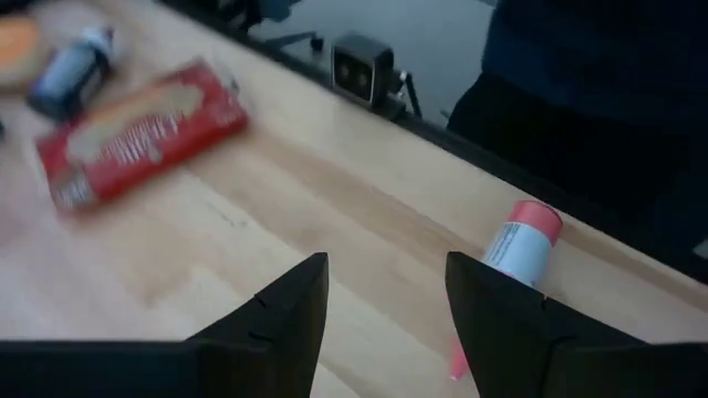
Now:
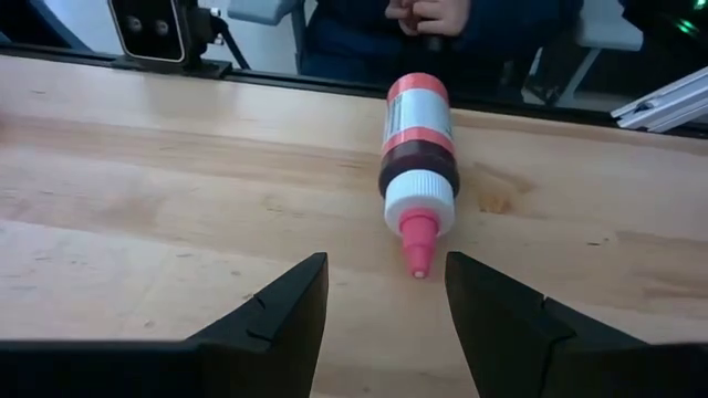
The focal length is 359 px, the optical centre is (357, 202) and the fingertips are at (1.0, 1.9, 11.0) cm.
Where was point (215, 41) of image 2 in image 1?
[397, 93]
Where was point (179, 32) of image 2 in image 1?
[373, 86]
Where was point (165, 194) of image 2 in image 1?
[331, 229]
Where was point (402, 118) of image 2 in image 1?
[506, 254]
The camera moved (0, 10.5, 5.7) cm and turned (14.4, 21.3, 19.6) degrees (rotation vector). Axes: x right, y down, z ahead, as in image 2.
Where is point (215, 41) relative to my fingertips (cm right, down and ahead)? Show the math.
Match in image 1: (397, 93)
Lens distortion: small
With the camera's turn undone = (397, 93) rotated by (-14.4, -21.3, -19.6) degrees = (240, 199)
Disparity in y = 199 - 41 = 158 px
Pixels from centre = 199 - 202 = -3 px
Depth = (focal length * move down - pixels from centre * move ahead) / disparity = (359 * 10.5 - (-3) * 5.7) / 158 = (3769.5 - (-17.1)) / 158 = 3786.6 / 158 = 24.0 cm
Right of the camera ≈ -9.6 cm
Down from the camera ≈ -10.9 cm
Offset = (right, down, depth) - fingertips = (-9.6, -10.9, 24.0) - (1.0, 1.9, 11.0) = (-10.6, -12.8, 13.0) cm
Would the fingertips close on that exact spot? no
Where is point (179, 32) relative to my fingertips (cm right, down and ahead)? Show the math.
Match in image 1: (373, 86)
Lens distortion: small
With the camera's turn undone = (373, 86) rotated by (-14.4, -21.3, -19.6) degrees = (213, 199)
Disparity in y = 199 - 32 = 167 px
Pixels from centre = 199 - 202 = -3 px
Depth = (focal length * move down - pixels from centre * move ahead) / disparity = (359 * 10.5 - (-3) * 5.7) / 167 = (3769.5 - (-17.1)) / 167 = 3786.6 / 167 = 22.7 cm
Right of the camera ≈ -11.3 cm
Down from the camera ≈ -10.9 cm
Offset = (right, down, depth) - fingertips = (-11.3, -10.9, 22.7) - (1.0, 1.9, 11.0) = (-12.3, -12.8, 11.7) cm
Would the fingertips close on that exact spot? no
